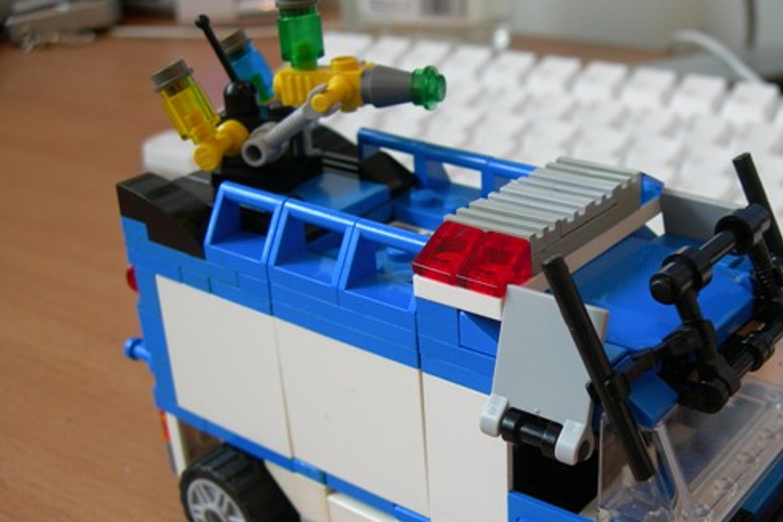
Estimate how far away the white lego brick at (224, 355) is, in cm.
20.7
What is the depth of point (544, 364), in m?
0.154
